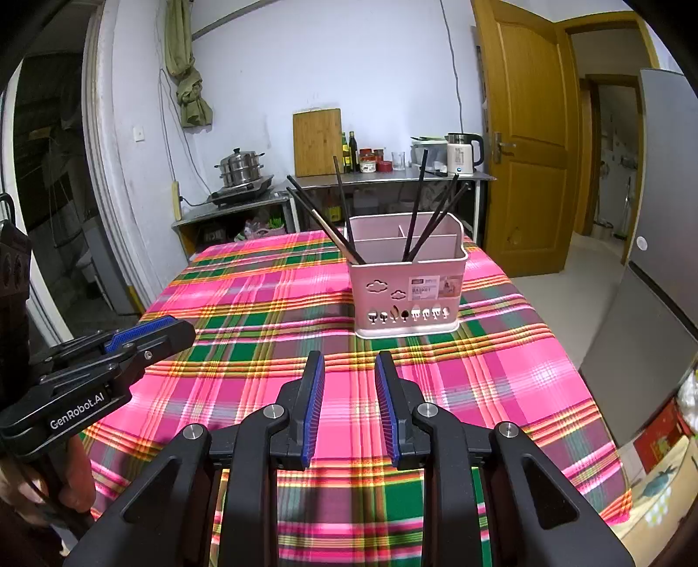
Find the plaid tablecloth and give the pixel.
x=261, y=296
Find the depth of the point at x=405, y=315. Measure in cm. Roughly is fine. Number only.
35
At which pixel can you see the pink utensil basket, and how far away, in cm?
x=408, y=291, 32 cm
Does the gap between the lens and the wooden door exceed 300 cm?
No
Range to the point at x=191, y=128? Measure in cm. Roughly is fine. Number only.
139
